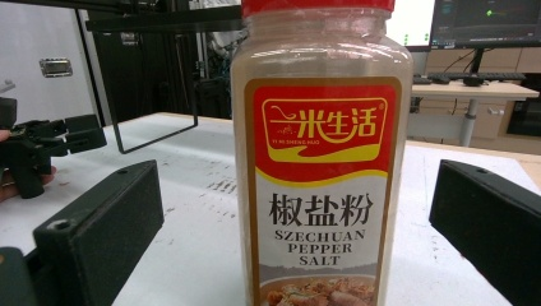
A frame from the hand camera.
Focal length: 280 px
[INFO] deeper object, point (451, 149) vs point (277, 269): point (451, 149)
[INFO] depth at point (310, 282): 118 millimeters
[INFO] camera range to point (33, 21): 1529 millimeters
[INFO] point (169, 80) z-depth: 1490 millimeters
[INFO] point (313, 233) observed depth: 111 millimeters
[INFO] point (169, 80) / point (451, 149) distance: 1381 millimeters
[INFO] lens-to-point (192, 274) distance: 228 millimeters
